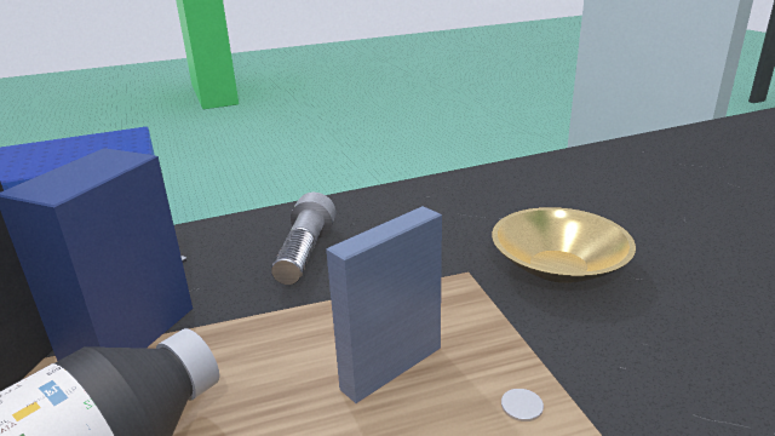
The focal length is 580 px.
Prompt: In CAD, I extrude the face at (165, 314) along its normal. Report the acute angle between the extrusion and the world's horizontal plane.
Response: 0°

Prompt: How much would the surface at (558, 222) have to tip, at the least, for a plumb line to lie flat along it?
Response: 46°

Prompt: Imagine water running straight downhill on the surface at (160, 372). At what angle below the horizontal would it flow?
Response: 49°

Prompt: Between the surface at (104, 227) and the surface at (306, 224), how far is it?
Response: 0.143 metres

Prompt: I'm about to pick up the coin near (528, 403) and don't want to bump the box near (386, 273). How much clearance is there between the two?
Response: 0.046 metres

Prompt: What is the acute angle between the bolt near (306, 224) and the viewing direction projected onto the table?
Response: 7°

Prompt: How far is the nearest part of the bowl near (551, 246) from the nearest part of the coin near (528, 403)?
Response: 0.081 metres

